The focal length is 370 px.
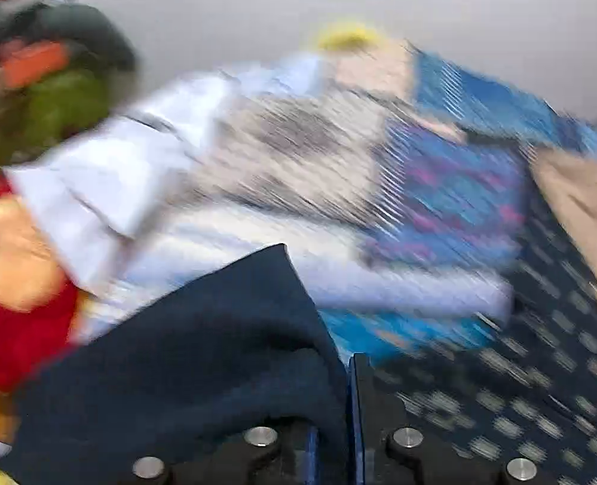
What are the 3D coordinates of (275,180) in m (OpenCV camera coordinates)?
(-0.025, -0.067, 0.393)

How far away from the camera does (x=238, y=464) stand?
0.066 meters

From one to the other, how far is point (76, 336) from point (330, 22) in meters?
1.290

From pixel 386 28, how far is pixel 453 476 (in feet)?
4.591

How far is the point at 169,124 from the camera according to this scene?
51.8cm

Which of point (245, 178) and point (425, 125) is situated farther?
point (425, 125)

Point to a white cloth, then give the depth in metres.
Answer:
[128, 175], 0.418 metres

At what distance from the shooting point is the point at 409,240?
0.319 metres

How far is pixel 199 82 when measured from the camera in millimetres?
598

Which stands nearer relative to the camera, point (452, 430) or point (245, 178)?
point (452, 430)

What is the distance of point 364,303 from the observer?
0.276m

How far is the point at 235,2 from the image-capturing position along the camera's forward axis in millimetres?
1134

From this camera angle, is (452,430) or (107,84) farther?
(107,84)

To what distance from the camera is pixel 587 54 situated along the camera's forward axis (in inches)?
39.17

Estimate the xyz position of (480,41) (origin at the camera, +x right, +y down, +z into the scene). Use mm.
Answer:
(647, -773, 1105)

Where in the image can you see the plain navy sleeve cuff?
(194, 367)

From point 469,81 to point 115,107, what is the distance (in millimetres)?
1484

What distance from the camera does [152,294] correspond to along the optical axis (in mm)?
284

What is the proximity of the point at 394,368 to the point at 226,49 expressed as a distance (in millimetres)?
1371
